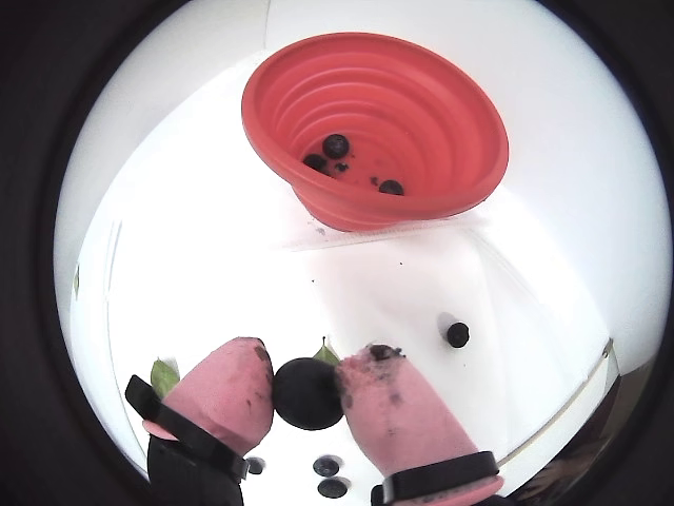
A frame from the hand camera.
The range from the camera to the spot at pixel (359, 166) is 211 mm.
